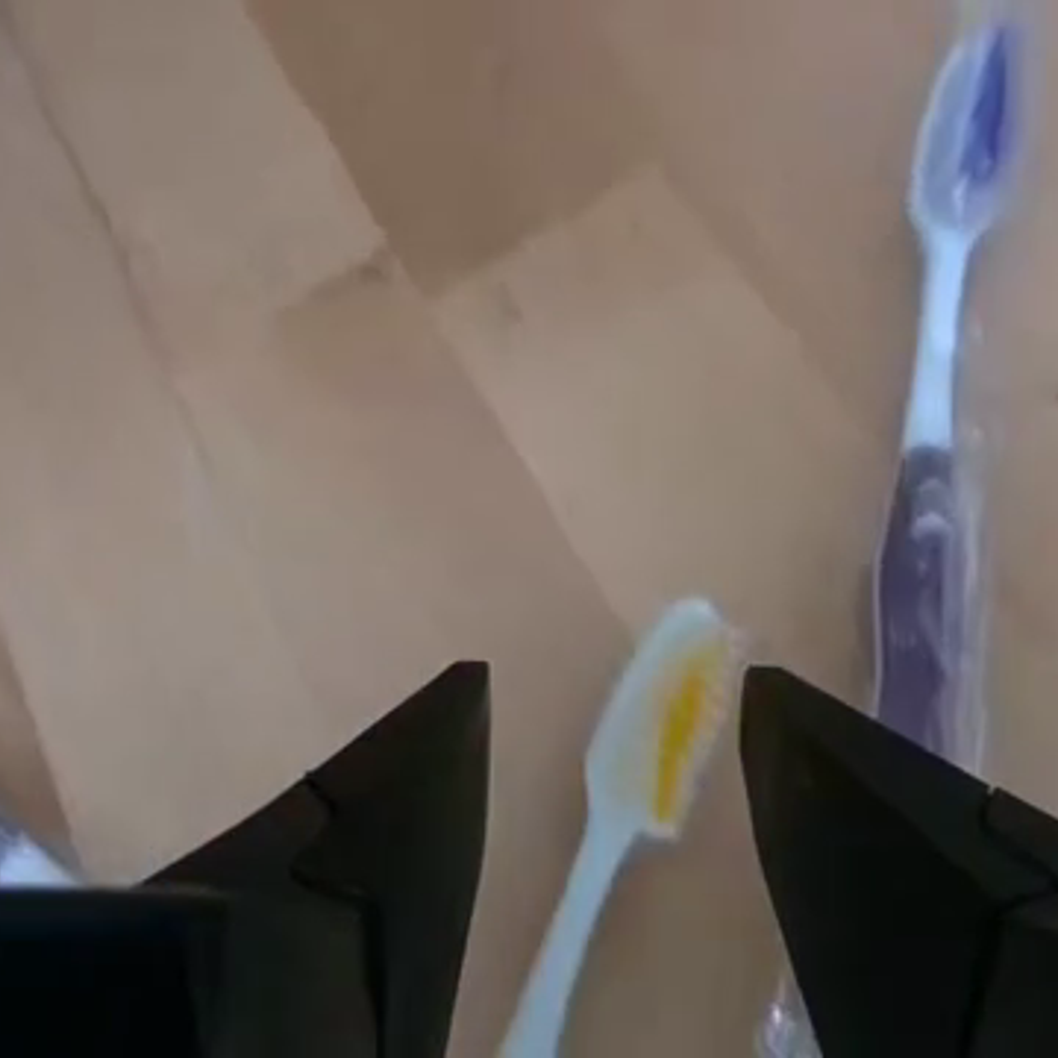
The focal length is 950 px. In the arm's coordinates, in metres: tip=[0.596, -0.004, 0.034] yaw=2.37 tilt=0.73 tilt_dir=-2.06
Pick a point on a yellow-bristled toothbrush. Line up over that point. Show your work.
Yellow-bristled toothbrush: at (642, 747)
Spot straight below the gripper: (644, 736)
Gap right in the picture ≈ -0.001 m
Gap up in the picture ≈ -0.002 m
Picture right, in the arm's axes = (cos(yaw), sin(yaw)) = (cos(2.37), sin(2.37)) = (-0.717, 0.697)
Picture up, in the arm's axes = (-sin(yaw), cos(yaw)) = (-0.697, -0.717)
Move = gap right × picture right + gap up × picture up = -0.001 × (-0.717, 0.697) + (-0.002) × (-0.697, -0.717) = (0.002, 0.001) m
Goal = tip + move = (0.596, -0.004) + (0.002, 0.001) = (0.598, -0.003) m
Length of the move = √(0.002² + 0.001²) = 0.002 m
Already lined up (within 0.02 m)? 0.002 < 0.02, so yes
